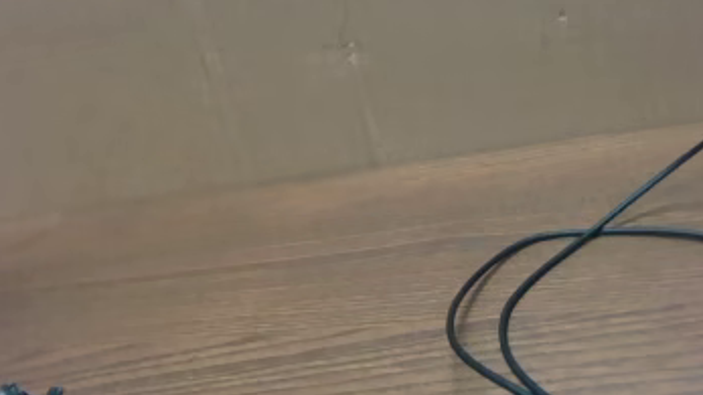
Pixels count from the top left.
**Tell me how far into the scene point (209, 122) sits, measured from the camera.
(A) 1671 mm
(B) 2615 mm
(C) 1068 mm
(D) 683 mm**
D

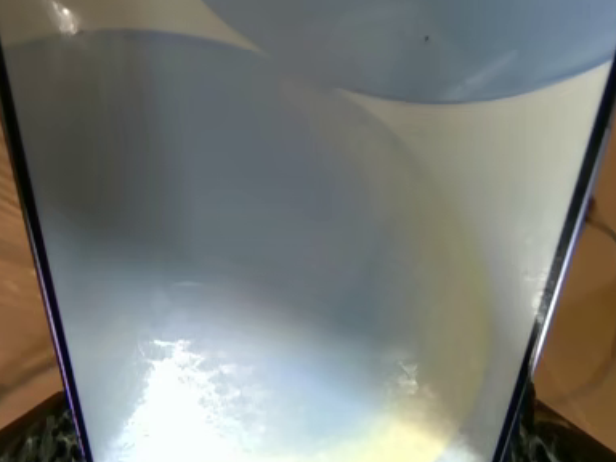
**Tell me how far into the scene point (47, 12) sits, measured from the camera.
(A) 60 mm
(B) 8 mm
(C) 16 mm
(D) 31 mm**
A

